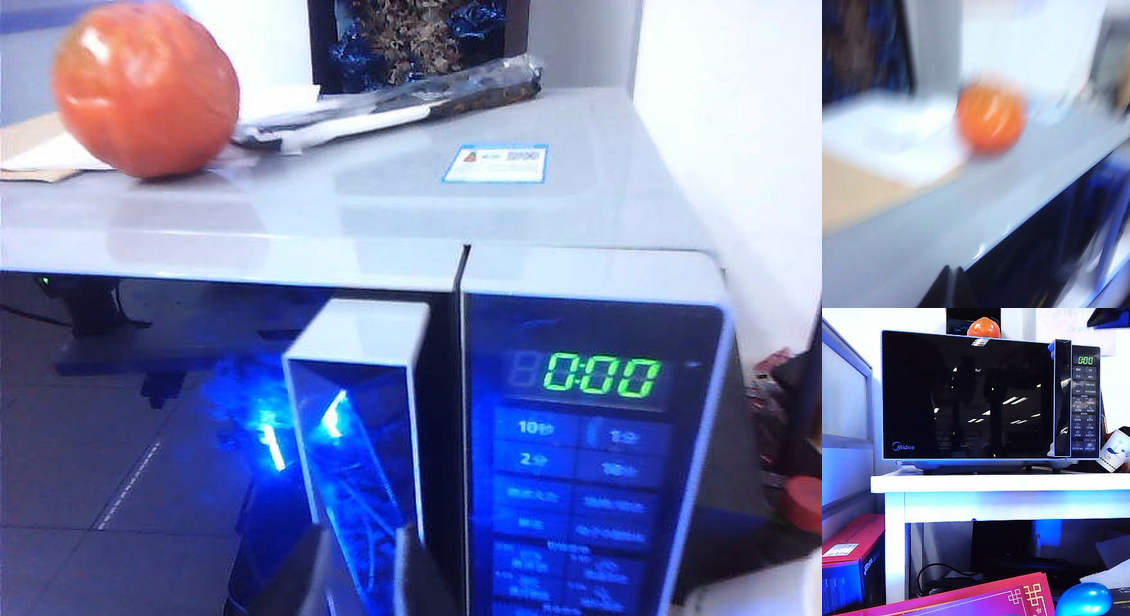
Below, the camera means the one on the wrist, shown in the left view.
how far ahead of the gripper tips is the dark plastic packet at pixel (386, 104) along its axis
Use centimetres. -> 32 centimetres
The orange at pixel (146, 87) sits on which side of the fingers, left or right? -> left
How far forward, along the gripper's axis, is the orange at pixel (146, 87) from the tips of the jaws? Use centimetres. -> 19 centimetres
